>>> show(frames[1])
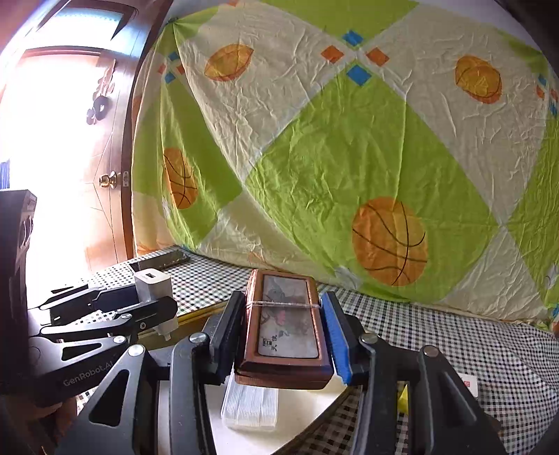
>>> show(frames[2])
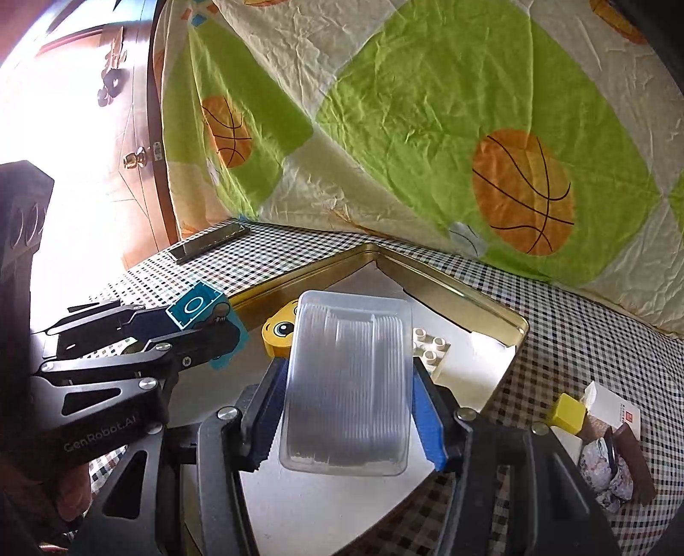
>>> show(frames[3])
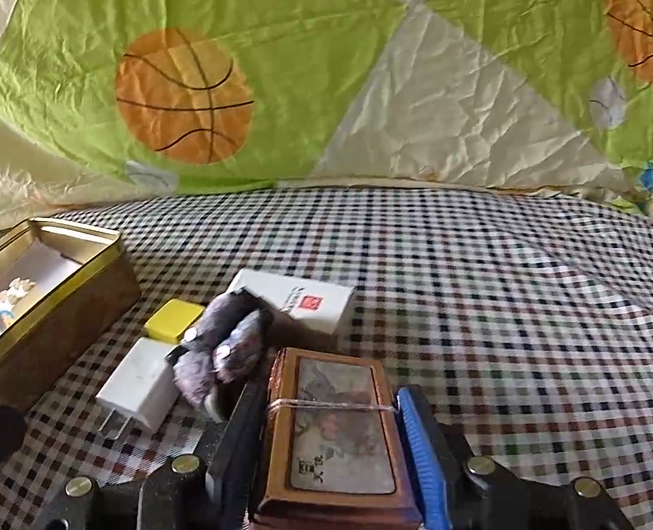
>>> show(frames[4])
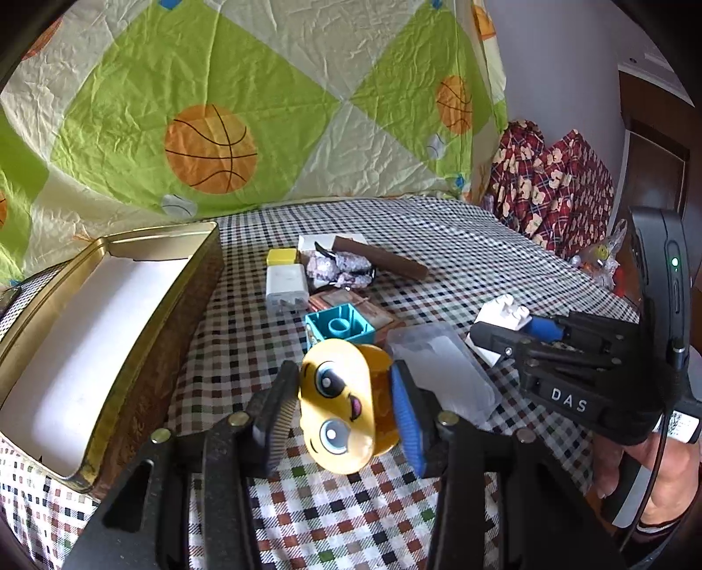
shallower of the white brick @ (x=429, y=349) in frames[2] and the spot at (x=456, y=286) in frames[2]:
The white brick @ (x=429, y=349) in frames[2].
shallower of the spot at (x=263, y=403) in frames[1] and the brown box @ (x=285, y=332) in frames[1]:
The brown box @ (x=285, y=332) in frames[1].
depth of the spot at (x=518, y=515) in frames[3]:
2 in.
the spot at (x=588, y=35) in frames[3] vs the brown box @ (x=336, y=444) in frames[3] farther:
The spot at (x=588, y=35) in frames[3].
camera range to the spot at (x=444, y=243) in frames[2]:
15 in.
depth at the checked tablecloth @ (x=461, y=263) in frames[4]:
13 in.
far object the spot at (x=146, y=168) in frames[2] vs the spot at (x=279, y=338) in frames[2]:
The spot at (x=146, y=168) in frames[2].
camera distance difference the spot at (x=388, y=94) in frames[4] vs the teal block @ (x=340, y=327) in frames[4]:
10 in.
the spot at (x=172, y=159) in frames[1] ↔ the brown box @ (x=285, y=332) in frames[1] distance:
22 in.
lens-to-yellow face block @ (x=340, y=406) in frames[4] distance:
4 in.
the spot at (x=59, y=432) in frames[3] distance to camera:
6 in.
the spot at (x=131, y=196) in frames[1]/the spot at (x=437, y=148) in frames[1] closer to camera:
The spot at (x=437, y=148) in frames[1].
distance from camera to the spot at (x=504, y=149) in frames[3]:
14 in.
